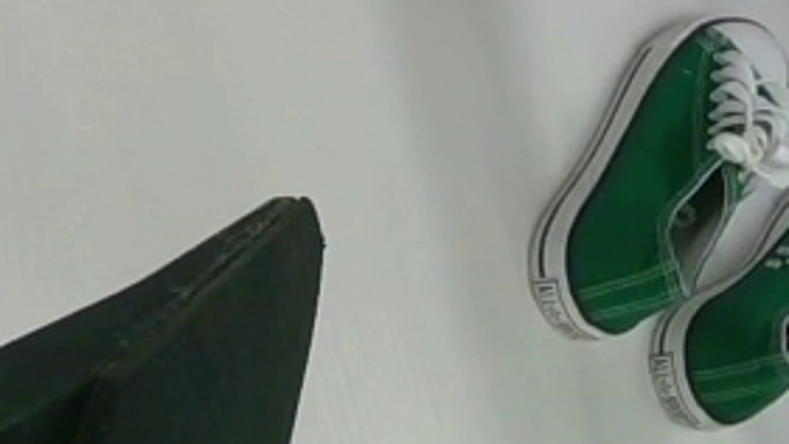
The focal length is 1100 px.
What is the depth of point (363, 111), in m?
0.479
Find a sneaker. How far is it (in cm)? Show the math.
Location: (697, 122)
Endpoints: (601, 126), (721, 233)
Size in the image = sqrt((721 - 601)^2 + (233 - 126)^2) = 161 px
Actual size: about 8.6 cm
Distance from the camera = focal length * actual size / size in the image = 1100 * 8.6 / 161 = 58.8 cm
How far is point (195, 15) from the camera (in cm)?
43.2
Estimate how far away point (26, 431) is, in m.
0.073
